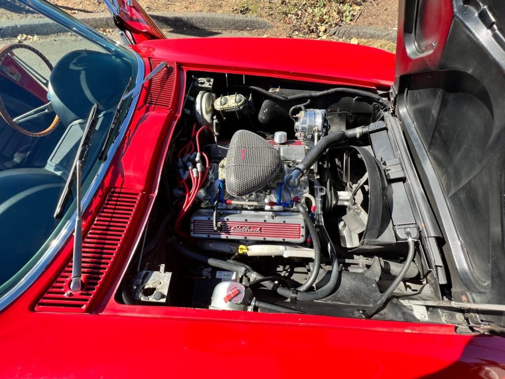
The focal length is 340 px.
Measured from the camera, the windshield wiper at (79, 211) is 1056 mm away.
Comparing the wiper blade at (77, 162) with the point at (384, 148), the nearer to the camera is the wiper blade at (77, 162).
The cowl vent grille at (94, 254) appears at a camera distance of 1108 mm.
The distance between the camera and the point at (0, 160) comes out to 1070 mm.
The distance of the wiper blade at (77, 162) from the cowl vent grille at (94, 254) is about 301 mm.
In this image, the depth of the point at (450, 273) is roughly 1196 mm.
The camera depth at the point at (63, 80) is 1358 mm.
